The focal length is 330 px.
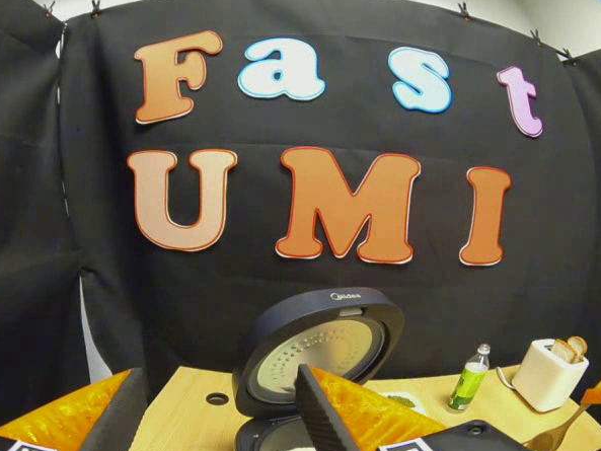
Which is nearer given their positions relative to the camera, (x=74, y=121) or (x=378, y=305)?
(x=378, y=305)

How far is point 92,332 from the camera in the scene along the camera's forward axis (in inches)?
34.84

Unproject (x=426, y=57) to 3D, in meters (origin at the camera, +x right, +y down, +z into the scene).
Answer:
(0.430, -0.579, 0.831)

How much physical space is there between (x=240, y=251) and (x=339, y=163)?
379 millimetres

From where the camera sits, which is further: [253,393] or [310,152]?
[310,152]

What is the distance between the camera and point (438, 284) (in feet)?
2.80

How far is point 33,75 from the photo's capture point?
2.201 ft

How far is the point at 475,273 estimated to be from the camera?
2.794ft

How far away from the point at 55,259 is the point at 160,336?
46.1 centimetres

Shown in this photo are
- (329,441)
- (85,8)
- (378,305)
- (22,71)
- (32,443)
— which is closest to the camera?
(32,443)

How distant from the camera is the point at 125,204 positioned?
2.967 ft

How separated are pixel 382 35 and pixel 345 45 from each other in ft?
0.46

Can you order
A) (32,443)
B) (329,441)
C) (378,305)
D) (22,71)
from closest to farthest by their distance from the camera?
1. (32,443)
2. (329,441)
3. (378,305)
4. (22,71)

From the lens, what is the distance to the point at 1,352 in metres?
0.47

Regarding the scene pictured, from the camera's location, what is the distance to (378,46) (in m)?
0.83

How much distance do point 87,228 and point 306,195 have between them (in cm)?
69.8

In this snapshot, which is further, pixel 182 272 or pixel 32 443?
pixel 182 272

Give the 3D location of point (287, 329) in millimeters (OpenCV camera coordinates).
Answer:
(-10, 125, 326)

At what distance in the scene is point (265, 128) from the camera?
0.84 meters

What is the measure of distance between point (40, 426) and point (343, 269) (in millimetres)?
819

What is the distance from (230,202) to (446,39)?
0.95 m

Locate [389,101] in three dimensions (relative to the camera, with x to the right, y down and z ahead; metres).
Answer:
(0.272, -0.390, 0.839)

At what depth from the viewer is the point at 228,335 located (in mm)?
897
